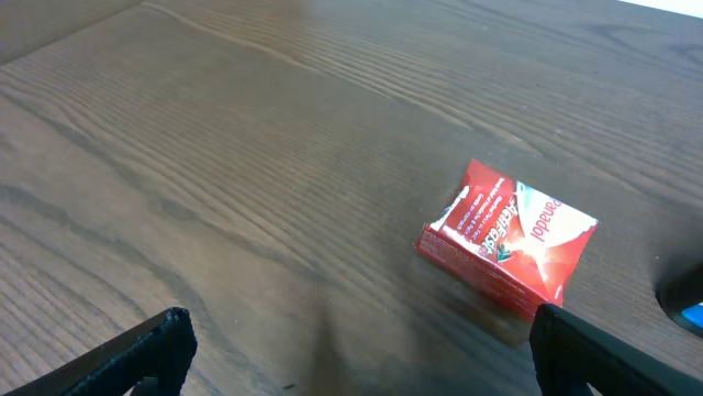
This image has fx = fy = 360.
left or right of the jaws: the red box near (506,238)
right
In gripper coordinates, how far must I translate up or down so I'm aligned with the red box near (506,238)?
3.7 cm down
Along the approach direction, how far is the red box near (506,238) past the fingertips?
10.1 cm
